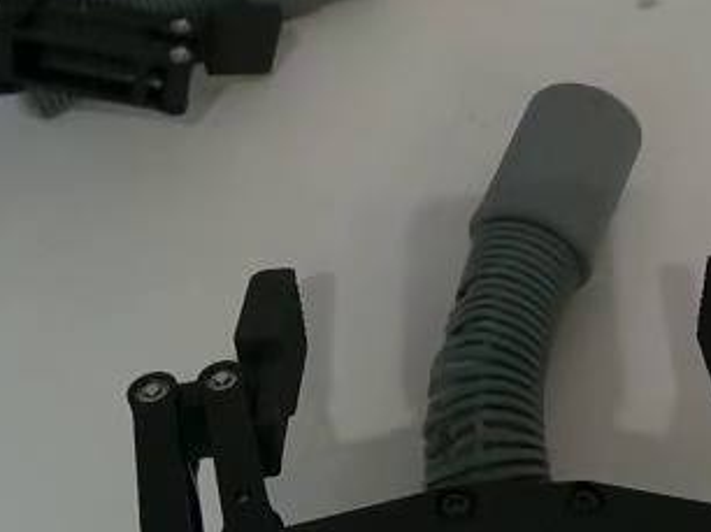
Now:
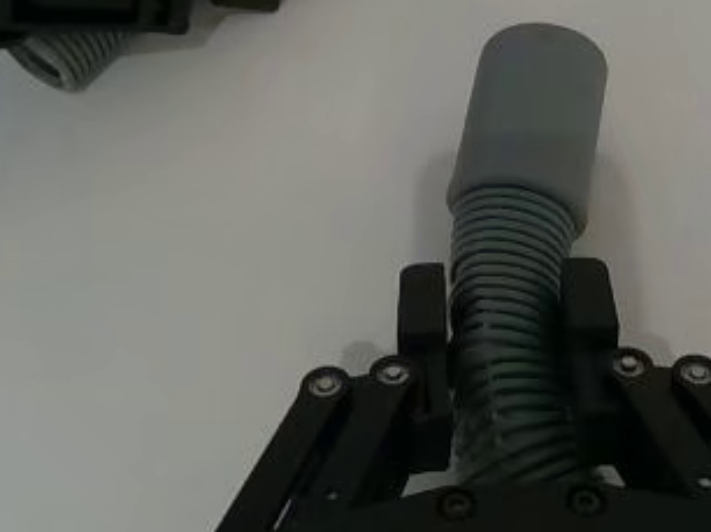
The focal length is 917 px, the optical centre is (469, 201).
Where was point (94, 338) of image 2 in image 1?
[93, 374]
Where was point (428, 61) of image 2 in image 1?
[406, 118]
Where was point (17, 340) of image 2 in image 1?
[21, 377]
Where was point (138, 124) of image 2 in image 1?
[135, 175]
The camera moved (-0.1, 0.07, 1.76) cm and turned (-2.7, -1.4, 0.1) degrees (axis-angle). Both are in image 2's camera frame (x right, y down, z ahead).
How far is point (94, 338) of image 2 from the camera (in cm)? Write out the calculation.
Match in image 1: (93, 374)
Lens distortion: small
With the camera's turn undone = (93, 374) rotated by (2.7, 1.4, -0.1) degrees = (122, 329)
Parallax in x = 122 − 94 = 28 px
Pixels from centre = 122 − 469 = -347 px
Depth = (focal length × move right − pixels from centre × move ahead) ÷ parallax = (917 × (-0.1) − (-347) × 1.76) ÷ 28 = (-91.7 − (-610.72)) ÷ 28 = 519.02 ÷ 28 = 18.5 cm
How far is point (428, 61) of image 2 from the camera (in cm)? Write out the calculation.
Match in image 1: (406, 118)
Lens distortion: small
With the camera's turn undone = (406, 118) rotated by (2.7, 1.4, -0.1) degrees = (428, 74)
Parallax in y = 74 − 61 = 13 px
Pixels from centre = 74 − 201 = -127 px
Depth = (focal length × move down − pixels from centre × move ahead) ÷ parallax = (917 × 0.07 − (-127) × 1.76) ÷ 13 = (64.19 − (-223.52)) ÷ 13 = 287.71 ÷ 13 = 22.1 cm
